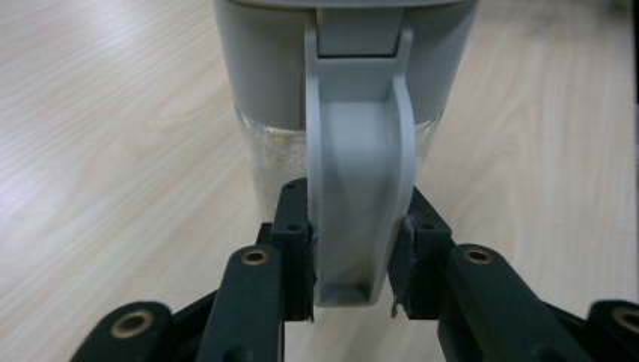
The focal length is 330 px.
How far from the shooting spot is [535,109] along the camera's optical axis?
0.211 meters

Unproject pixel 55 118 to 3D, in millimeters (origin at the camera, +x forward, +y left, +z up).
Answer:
(196, 160, 38)

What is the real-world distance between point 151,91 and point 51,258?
0.119 meters

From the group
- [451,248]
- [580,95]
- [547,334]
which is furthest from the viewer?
[580,95]

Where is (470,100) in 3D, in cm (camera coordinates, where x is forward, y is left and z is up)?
(21.5, -10.0, 5.3)

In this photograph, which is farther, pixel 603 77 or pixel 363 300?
pixel 603 77

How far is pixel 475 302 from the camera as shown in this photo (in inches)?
2.19

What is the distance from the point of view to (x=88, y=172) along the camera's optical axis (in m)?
0.170

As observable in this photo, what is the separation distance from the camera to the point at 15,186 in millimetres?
163

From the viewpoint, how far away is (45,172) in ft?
0.555

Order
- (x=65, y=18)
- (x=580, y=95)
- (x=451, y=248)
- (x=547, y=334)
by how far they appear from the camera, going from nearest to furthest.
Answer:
(x=547, y=334)
(x=451, y=248)
(x=580, y=95)
(x=65, y=18)

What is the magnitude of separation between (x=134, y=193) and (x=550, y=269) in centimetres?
19.7

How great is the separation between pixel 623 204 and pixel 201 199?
212 millimetres

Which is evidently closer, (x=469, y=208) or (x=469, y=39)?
(x=469, y=208)

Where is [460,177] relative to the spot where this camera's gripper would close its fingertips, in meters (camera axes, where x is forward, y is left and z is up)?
(0.060, -0.065, 0.010)

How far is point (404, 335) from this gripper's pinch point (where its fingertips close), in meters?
0.057

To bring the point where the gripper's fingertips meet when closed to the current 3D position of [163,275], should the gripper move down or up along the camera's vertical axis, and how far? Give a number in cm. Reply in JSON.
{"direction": "down", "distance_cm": 3.2}

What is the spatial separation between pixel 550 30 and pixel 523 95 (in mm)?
111

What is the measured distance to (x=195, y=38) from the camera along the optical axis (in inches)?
10.23

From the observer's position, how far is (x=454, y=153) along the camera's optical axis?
0.605 feet

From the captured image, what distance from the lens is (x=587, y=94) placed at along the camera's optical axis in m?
0.222

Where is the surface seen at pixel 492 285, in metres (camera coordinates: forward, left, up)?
(0.059, -0.031, -0.019)

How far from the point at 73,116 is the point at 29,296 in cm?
11.4

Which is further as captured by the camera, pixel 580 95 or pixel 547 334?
pixel 580 95

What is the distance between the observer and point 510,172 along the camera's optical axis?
17.6 cm

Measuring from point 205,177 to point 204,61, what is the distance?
0.371 ft

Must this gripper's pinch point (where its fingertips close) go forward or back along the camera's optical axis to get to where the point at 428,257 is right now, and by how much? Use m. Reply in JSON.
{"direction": "back", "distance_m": 0.042}
